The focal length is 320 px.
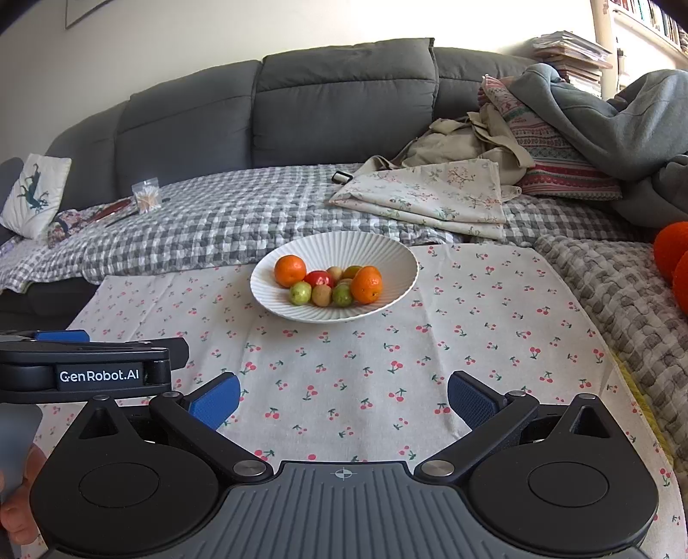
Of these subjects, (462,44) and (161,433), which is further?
(462,44)

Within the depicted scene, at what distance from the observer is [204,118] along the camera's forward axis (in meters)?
0.892

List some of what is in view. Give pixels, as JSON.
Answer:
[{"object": "woven grey throw", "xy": [624, 293]}]

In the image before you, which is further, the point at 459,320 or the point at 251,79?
the point at 251,79

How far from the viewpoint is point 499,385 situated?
0.281 meters

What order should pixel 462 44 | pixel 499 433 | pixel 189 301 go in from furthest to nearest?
pixel 462 44 > pixel 189 301 > pixel 499 433

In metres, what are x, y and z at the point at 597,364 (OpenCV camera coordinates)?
(0.266, 0.070, 0.258)

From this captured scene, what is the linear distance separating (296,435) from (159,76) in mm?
1473

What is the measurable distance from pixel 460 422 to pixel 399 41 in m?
1.105

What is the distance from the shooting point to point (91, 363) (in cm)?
10.6

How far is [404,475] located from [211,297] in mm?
451

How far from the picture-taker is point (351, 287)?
38.2cm

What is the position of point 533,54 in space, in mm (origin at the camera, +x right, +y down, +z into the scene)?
(769, -996, 857)

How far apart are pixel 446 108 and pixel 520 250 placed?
652 millimetres

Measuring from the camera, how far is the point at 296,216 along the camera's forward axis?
1.786 feet

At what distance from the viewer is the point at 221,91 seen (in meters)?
0.876

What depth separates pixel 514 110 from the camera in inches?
22.79

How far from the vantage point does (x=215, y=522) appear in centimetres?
4.0
